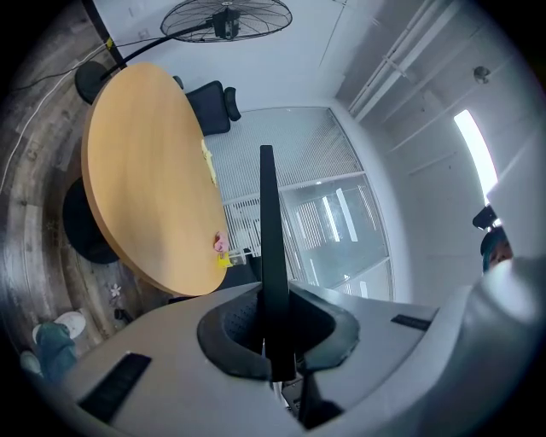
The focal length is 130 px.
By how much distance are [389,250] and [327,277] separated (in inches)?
35.43

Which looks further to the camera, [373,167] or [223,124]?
[373,167]

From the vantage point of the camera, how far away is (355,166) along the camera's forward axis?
1.360m

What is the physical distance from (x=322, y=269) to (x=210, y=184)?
47.41 inches

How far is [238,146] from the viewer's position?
1.194 metres

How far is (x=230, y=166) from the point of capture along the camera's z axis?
1155 millimetres

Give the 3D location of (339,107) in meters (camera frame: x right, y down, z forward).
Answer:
(0.999, -1.706, 1.482)

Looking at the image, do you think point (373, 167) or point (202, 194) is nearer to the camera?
point (202, 194)

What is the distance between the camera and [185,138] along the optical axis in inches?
18.37

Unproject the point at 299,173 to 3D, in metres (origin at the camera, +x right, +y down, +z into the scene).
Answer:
(0.260, -0.446, 1.240)

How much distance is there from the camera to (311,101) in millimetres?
1415

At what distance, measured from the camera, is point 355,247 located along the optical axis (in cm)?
122.5

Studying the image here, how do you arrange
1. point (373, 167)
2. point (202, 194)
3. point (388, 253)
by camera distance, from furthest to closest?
point (373, 167), point (388, 253), point (202, 194)

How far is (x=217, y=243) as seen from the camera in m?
0.595

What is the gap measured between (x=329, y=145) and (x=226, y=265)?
1.613 m

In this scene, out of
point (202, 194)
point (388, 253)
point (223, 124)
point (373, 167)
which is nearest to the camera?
point (202, 194)

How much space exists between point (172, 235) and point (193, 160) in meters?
0.433

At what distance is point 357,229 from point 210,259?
139.6cm

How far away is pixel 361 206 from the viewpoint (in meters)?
1.299

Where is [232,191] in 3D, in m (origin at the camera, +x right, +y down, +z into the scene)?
(-0.377, -0.241, 1.125)

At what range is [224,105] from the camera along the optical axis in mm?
971

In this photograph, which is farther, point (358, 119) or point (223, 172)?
point (358, 119)

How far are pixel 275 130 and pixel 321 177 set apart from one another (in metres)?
0.745
